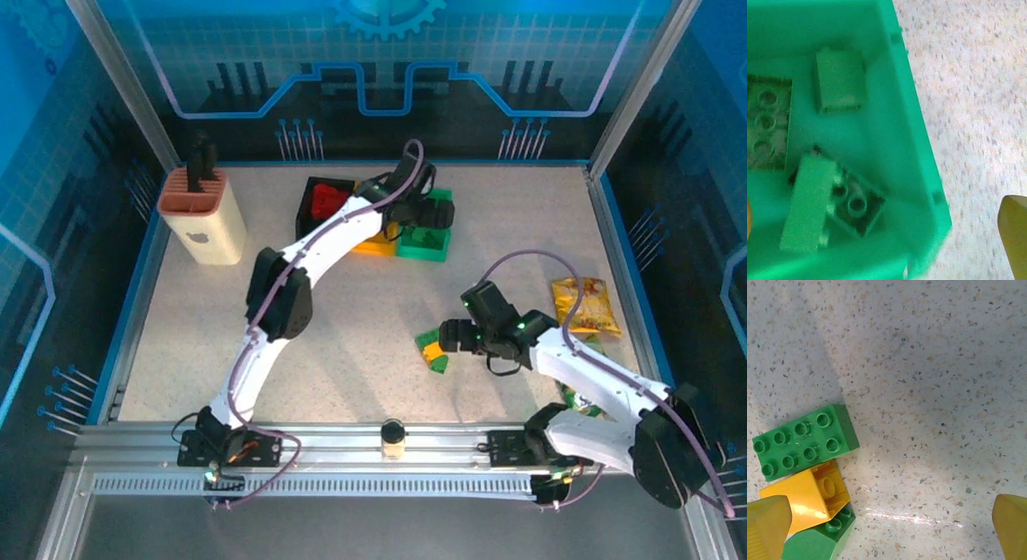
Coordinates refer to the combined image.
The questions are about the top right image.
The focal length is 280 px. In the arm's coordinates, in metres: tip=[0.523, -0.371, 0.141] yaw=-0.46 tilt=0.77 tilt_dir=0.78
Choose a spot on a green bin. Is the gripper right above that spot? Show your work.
Green bin: pixel (908, 121)
Going straight down, the gripper lands at: (830, 193)
Offset right in the image ≈ 0.033 m
Offset up in the image ≈ 0.040 m
Image right, in the arm's axes = (cos(yaw), sin(yaw)) = (cos(-0.46), sin(-0.46)) = (0.896, -0.444)
Image up, in the arm's axes = (-sin(yaw), cos(yaw)) = (0.444, 0.896)
Move = offset right · image right + offset up · image up = 0.033 · (0.896, -0.444) + 0.040 · (0.444, 0.896) = (0.047, 0.021) m
Target = tip + move = (0.523, -0.371) + (0.047, 0.021) = (0.570, -0.350) m
Length of the move = √(0.047² + 0.021²) = 0.051 m
Lined up (within 0.02 m)? 0.051 ≥ 0.02, so no
